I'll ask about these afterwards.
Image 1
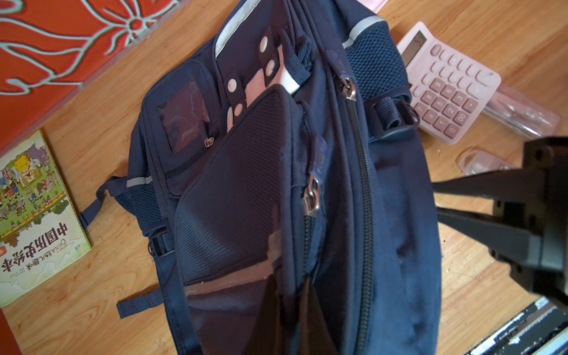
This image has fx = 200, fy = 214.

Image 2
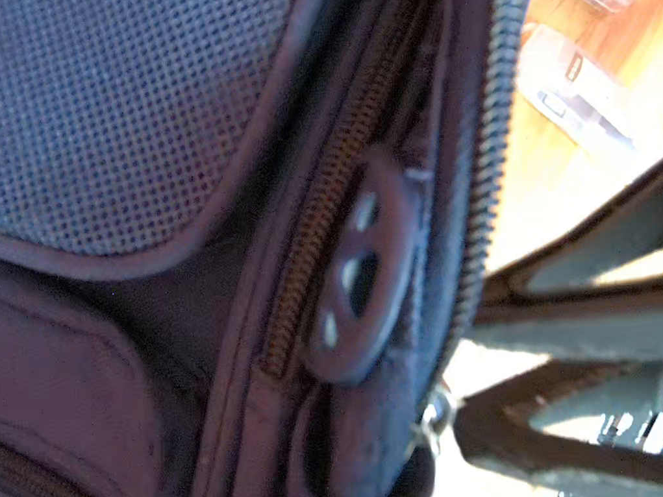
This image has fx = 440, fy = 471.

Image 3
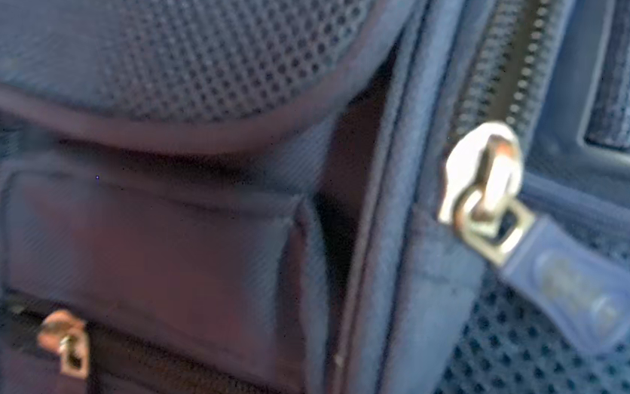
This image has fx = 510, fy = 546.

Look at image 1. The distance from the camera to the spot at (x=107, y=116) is 369 millimetres.
